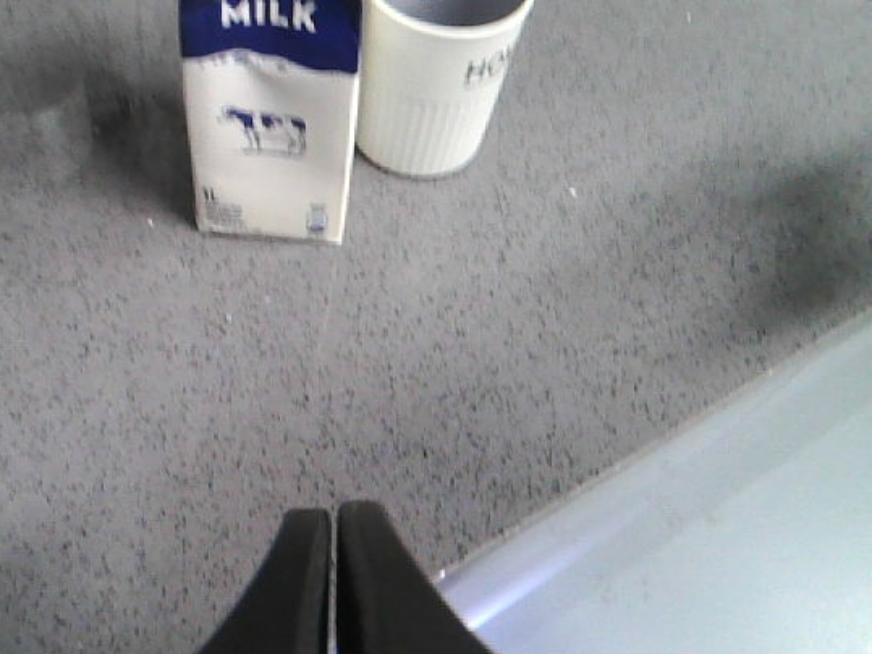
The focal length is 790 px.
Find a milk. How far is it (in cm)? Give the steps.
Location: (269, 138)
Edge pixels: (186, 122), (355, 122)
Size in the image = 355 - 186 = 169 px
True size ≈ 7.2 cm
Distance = focal length · true size / size in the image = 790 · 7.2 / 169 = 33.7 cm
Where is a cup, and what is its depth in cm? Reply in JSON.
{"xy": [439, 83], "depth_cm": 38.1}
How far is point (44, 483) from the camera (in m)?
0.33
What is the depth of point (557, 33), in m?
0.49
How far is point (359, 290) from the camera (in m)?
0.39
